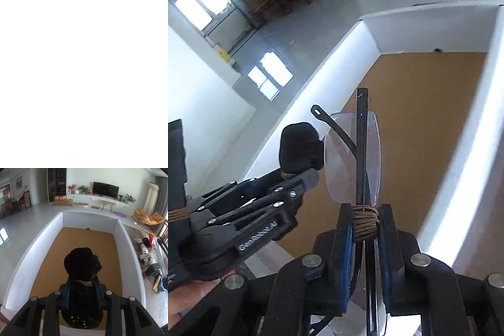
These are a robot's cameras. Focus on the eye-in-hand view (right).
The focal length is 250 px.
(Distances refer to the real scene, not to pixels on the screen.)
Measured point to point, the point at 177,90 and the point at 180,293 are 1.9 meters apart.
Judging by eye, the point at 177,90 is 1.6 meters from the camera.
The distance between the lens and the point at 271,36 is 3.6 meters.
The camera is separated from the point at 277,39 by 3.3 meters.
Measured from the camera, the point at 272,112 is 2.2 meters away.
The distance from the point at 194,22 to the point at 431,280 is 5.7 meters.
